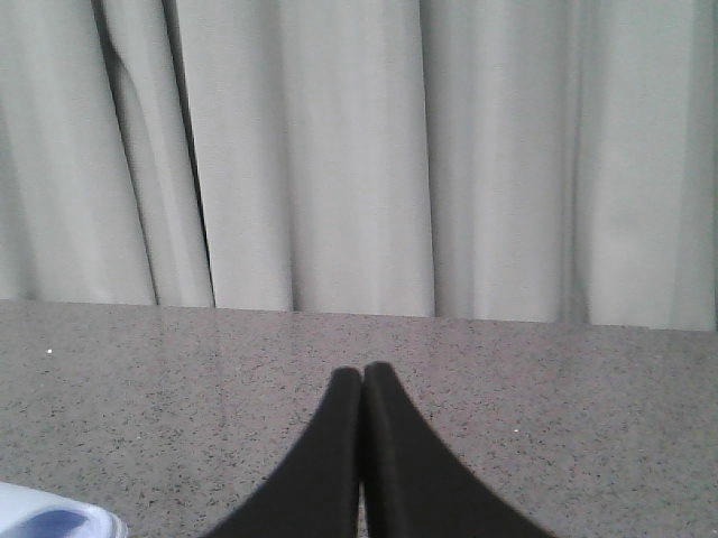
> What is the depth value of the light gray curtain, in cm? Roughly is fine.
Approximately 56 centimeters
